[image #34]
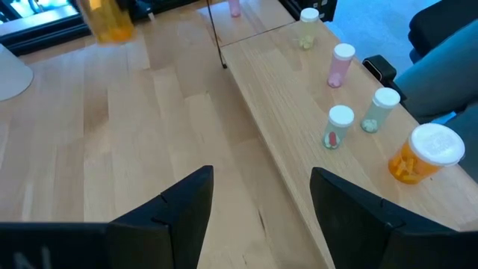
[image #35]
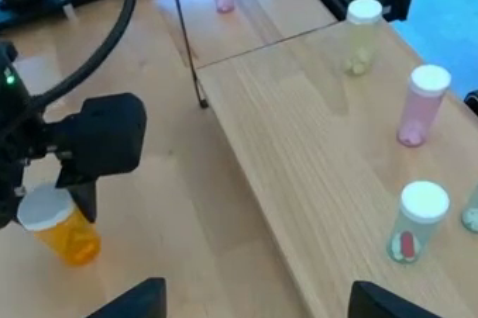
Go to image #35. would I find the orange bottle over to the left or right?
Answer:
Left
